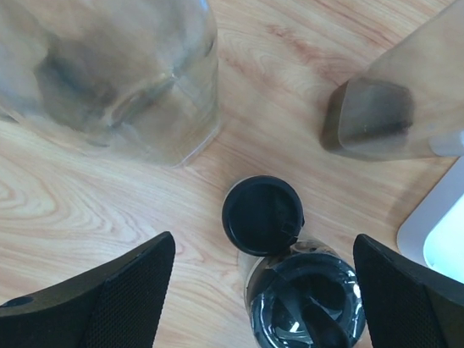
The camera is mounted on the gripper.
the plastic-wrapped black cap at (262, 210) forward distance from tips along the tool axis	2.3cm
